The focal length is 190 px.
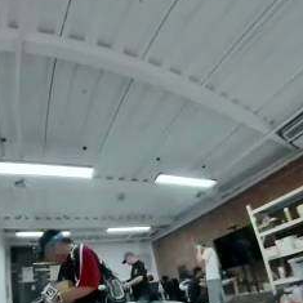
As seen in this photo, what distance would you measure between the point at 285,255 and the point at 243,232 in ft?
3.655

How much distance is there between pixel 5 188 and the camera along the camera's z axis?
2.902m

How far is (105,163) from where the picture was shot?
2975 mm

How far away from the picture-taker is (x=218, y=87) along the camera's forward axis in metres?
2.237

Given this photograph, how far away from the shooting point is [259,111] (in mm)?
2670

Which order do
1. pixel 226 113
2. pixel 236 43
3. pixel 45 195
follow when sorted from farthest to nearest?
1. pixel 45 195
2. pixel 226 113
3. pixel 236 43

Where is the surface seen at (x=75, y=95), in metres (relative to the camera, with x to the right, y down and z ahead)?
(-0.766, -0.592, 1.971)

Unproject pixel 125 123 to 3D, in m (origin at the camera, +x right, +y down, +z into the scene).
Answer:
(-0.313, -0.353, 2.441)

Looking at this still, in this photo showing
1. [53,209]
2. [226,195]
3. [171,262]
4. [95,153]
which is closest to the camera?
[95,153]

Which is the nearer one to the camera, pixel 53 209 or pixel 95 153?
pixel 95 153

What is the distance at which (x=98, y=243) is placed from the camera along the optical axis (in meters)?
4.613

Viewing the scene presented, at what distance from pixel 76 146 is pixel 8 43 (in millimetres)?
1540

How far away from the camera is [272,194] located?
356.1 cm

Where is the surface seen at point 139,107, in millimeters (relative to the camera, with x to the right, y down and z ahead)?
(-130, -506, 2293)

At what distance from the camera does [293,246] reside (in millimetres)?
2366

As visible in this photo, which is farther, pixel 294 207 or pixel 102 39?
pixel 294 207

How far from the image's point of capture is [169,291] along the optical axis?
13.559 ft

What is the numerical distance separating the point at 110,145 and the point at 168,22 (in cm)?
163.5

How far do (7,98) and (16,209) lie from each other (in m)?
2.890

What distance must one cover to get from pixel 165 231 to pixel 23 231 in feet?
12.728

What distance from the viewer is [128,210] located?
4.774 meters

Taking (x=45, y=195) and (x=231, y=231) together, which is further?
(x=231, y=231)

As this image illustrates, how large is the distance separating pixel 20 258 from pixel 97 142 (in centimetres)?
421.4
